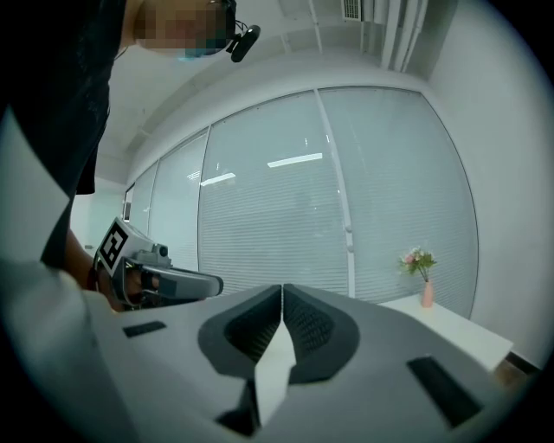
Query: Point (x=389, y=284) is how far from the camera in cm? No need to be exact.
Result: Approx. 56cm
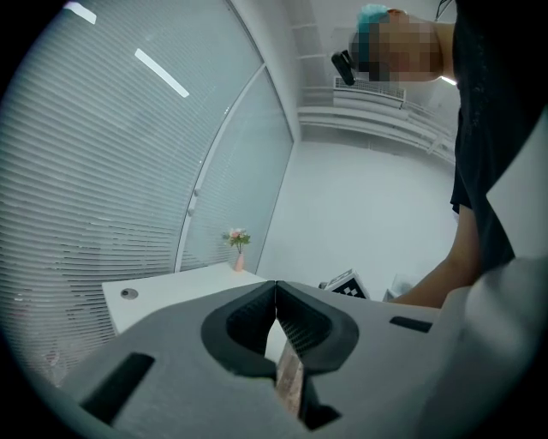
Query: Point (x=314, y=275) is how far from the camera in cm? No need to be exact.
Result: Approx. 143cm
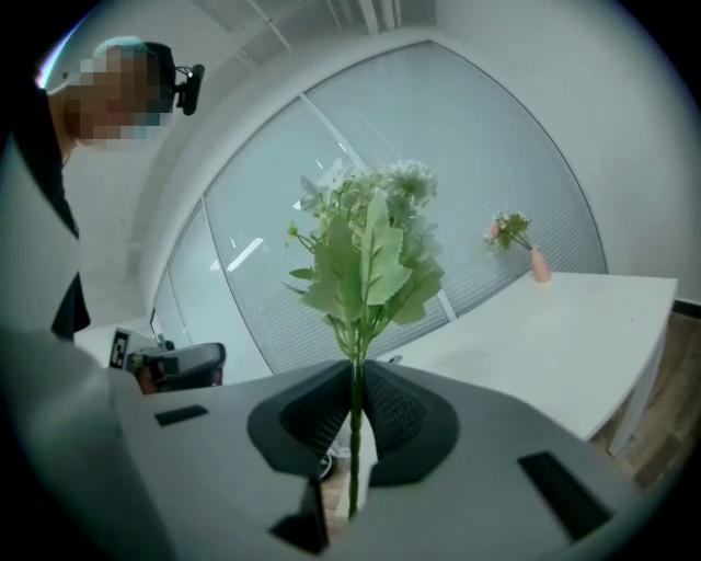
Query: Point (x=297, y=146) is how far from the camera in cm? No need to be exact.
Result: Approx. 76cm
